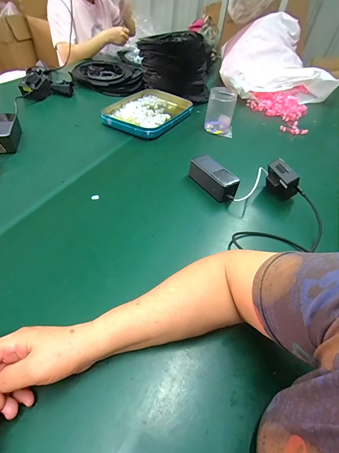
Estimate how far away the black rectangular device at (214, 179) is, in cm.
61.9
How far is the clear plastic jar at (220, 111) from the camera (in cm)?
83.1
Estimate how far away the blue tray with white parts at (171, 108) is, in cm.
88.3
